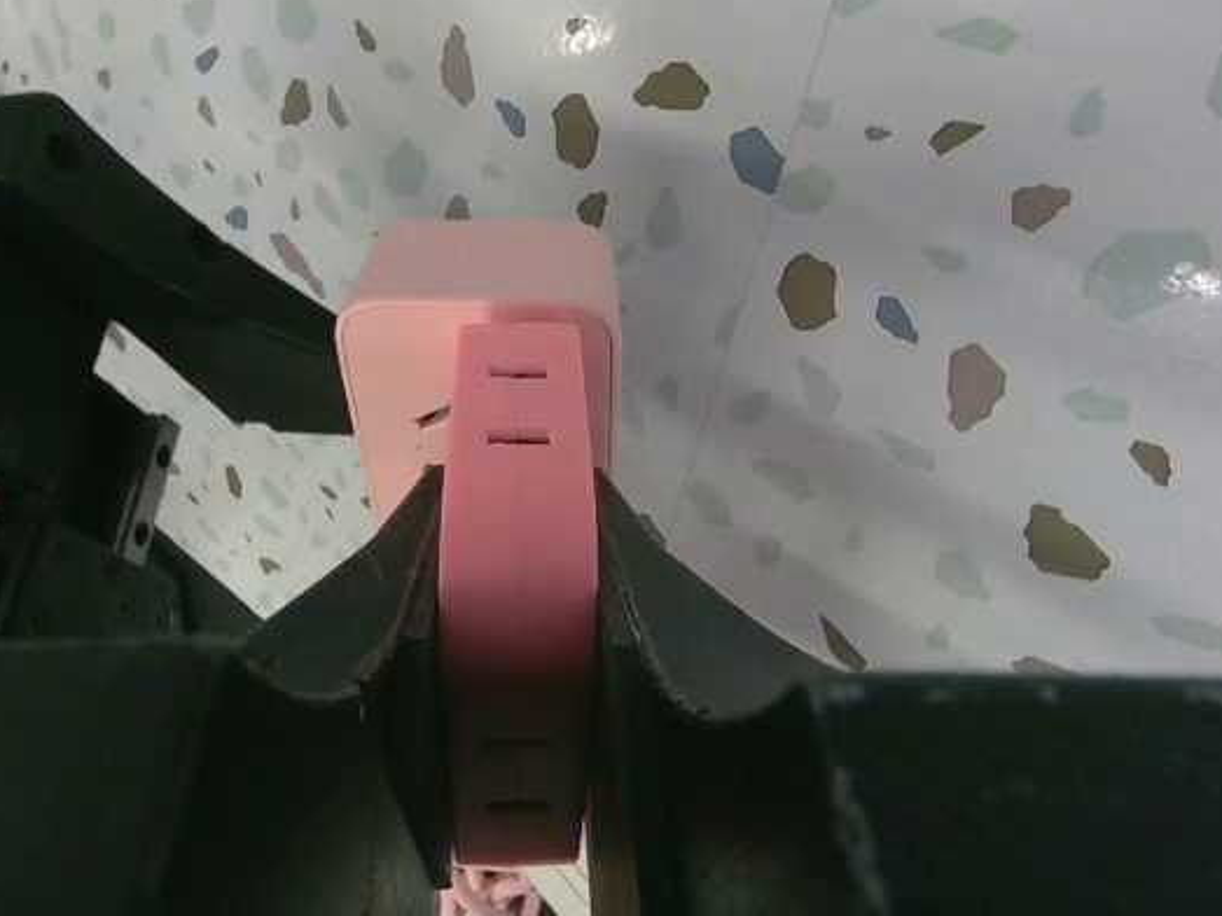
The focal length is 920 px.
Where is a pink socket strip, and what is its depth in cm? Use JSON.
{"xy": [517, 590], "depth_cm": 9.8}
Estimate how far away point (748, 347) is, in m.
0.23
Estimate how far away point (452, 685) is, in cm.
9.9
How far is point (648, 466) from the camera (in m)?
0.27
